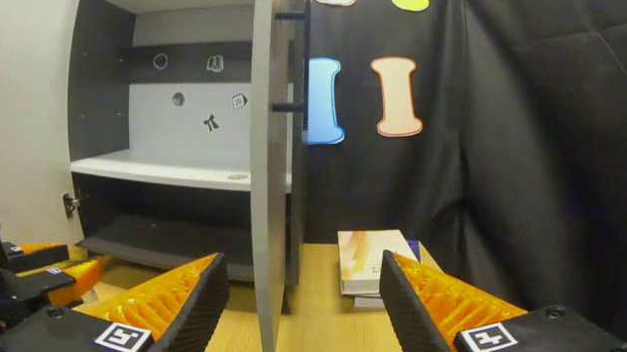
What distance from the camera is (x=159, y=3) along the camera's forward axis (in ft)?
2.082

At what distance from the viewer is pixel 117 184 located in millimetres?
761

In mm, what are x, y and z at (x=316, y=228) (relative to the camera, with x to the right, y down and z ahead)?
(13, 218, 1139)

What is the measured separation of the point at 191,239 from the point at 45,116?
1.528ft

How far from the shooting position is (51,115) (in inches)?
18.62

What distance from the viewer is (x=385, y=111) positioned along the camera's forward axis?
1053 mm

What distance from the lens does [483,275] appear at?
3.135 ft

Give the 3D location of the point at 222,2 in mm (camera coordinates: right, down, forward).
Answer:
(-235, -495, 674)

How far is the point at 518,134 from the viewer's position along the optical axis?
837 millimetres

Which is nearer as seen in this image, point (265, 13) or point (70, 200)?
point (265, 13)

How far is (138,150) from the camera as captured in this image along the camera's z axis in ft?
2.696

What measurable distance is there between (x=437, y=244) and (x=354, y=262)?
0.612m

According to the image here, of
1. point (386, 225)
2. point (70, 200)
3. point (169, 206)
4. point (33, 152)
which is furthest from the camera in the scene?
point (386, 225)

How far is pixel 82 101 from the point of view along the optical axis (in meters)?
0.579

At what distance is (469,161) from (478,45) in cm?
48.9

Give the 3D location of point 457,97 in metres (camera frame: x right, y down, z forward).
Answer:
(0.549, -0.315, 1.078)

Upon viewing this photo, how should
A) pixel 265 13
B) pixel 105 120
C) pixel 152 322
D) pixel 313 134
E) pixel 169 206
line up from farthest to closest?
pixel 313 134 > pixel 169 206 > pixel 105 120 > pixel 265 13 > pixel 152 322

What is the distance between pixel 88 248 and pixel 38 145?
30.1 cm

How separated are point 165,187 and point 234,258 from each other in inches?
13.26

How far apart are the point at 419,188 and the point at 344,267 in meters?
0.566

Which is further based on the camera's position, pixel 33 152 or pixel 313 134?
pixel 313 134

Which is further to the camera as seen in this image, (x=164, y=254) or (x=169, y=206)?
(x=169, y=206)

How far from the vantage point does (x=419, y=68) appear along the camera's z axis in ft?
3.429
